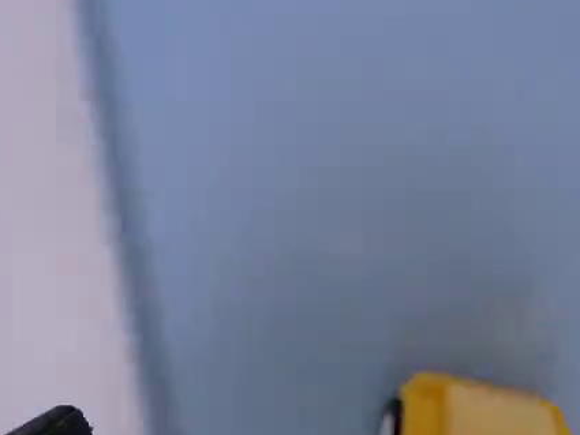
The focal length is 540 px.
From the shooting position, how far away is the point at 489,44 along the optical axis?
196 millimetres

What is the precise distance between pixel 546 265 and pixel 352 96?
0.096 m

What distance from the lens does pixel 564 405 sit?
0.187 m

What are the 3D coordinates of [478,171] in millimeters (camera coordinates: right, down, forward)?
(70, -17, 193)

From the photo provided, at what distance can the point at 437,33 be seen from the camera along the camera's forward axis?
0.644 ft

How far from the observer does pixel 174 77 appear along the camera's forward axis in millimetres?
197

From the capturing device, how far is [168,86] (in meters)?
0.197

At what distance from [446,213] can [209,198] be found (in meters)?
0.086

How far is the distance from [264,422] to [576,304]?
0.405ft

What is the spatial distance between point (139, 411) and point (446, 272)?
0.122 m

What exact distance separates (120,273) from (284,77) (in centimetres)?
9.2

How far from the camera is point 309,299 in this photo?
0.192 meters

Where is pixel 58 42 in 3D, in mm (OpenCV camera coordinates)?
(-82, -62, 201)

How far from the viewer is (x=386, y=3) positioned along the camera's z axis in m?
0.197

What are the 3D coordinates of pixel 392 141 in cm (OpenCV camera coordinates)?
(3.8, -2.8, 19.5)

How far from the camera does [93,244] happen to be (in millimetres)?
197

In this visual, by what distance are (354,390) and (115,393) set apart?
3.36 inches

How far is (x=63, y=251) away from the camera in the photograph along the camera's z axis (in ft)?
0.648
